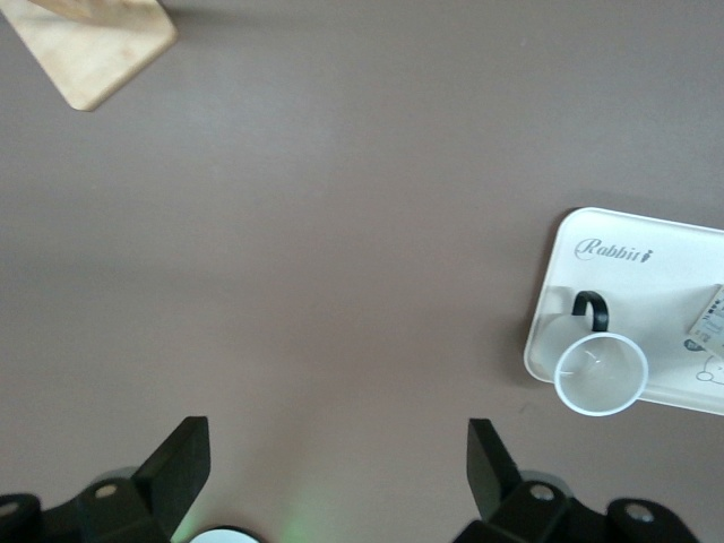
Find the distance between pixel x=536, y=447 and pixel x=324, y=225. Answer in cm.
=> Best guess: 40.6 centimeters.
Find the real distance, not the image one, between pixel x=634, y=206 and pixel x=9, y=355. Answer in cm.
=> 84.8 centimeters
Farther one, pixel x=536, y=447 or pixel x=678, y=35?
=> I'd go with pixel x=536, y=447.
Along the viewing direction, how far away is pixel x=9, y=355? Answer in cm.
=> About 61.7 centimeters from the camera.
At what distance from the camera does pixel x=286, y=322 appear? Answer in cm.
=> It's roughly 57.2 centimeters from the lens.
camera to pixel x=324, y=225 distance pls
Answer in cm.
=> 54.0 centimeters.
